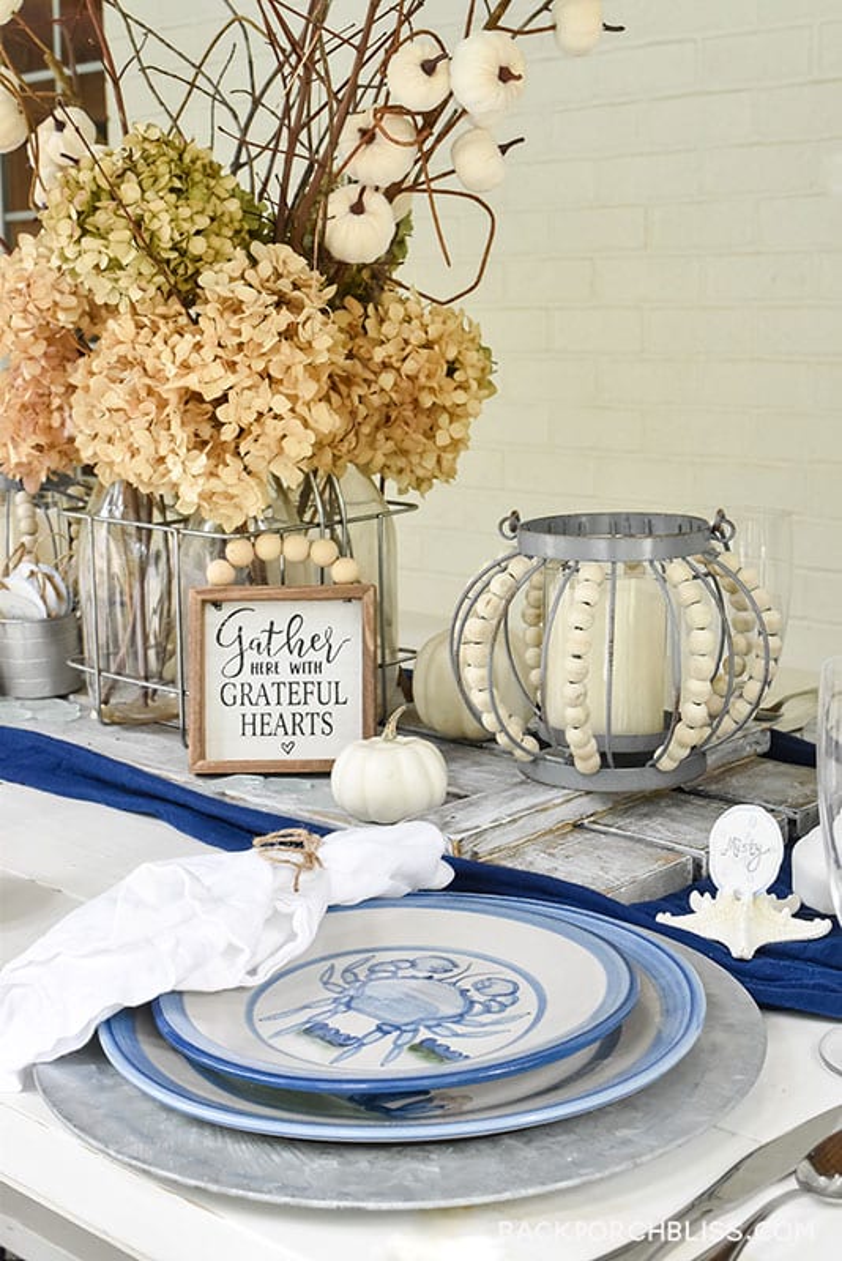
How long is the white plate with blue rim at x=445, y=1108 from one end to the other? I'd put the white plate with blue rim at x=445, y=1108 at 10.3 inches.
Could you tell me how far apart the glass vase at x=128, y=606 and the blue crab plate at x=413, y=998 really are? Around 24.0 inches, point to point.
Edge to edge, how wide is the metal lantern? Around 8.0 inches across.
Figure out the length of the galvanized charger plate at x=420, y=1164. It's about 11.9 inches long.
So how long's the blue crab plate at x=413, y=998? That's around 9.0 inches.
